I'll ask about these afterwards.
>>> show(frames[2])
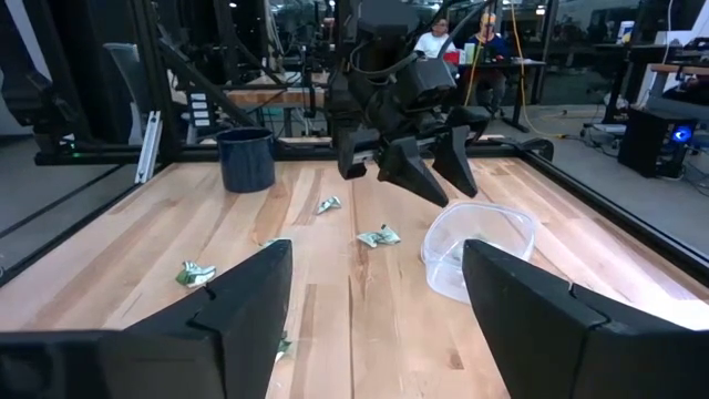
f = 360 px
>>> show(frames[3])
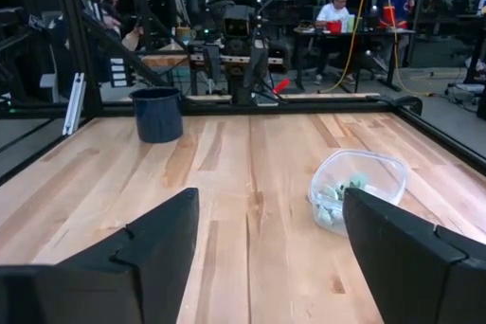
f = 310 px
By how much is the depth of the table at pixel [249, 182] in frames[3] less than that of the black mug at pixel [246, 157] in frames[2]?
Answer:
12.1 cm
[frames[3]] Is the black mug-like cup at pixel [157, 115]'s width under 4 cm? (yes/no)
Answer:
no
